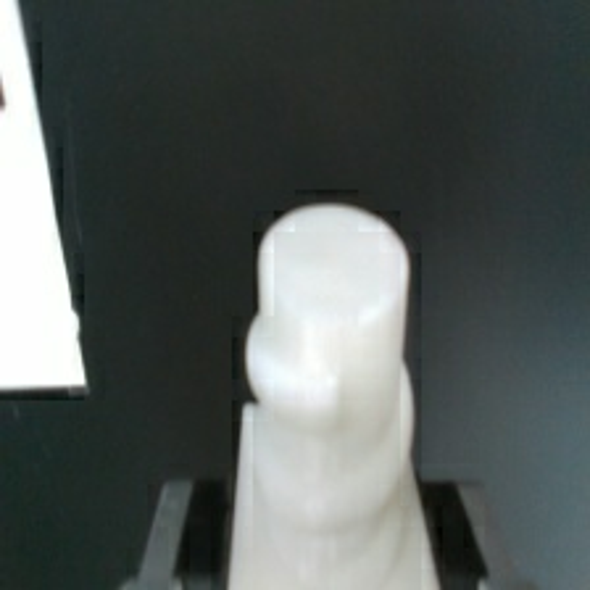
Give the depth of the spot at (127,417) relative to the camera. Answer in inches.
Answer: Close to 5.5in.
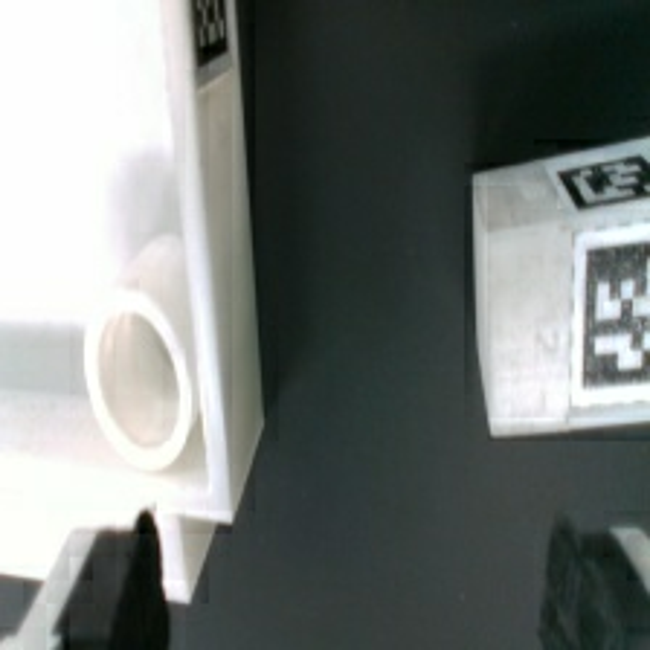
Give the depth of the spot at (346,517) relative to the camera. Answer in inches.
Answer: Close to 6.6in.
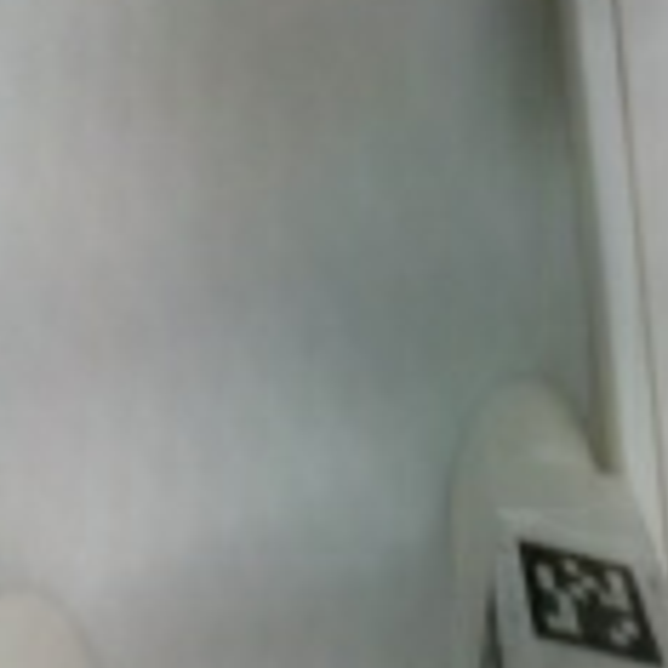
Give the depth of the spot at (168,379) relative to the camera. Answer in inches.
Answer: Close to 7.8in.
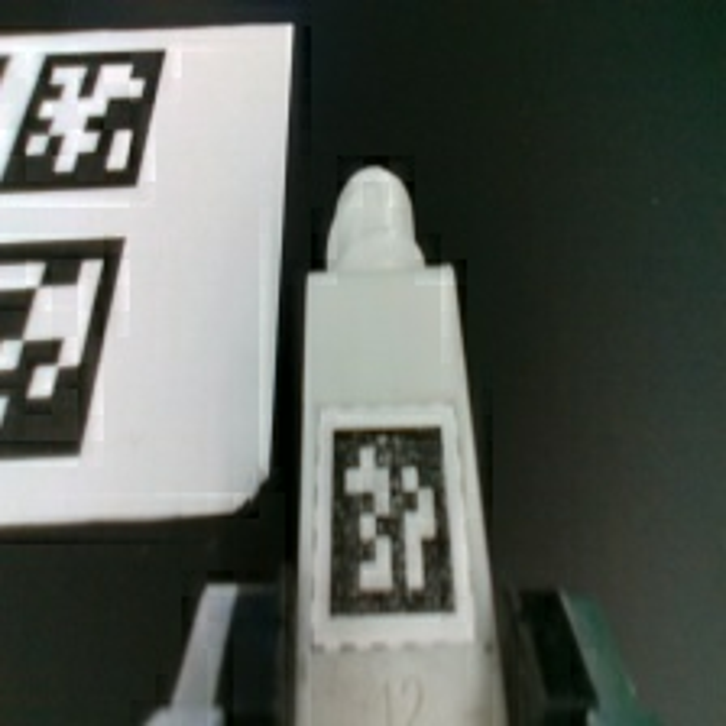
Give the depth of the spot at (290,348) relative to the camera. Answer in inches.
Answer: Close to 5.7in.
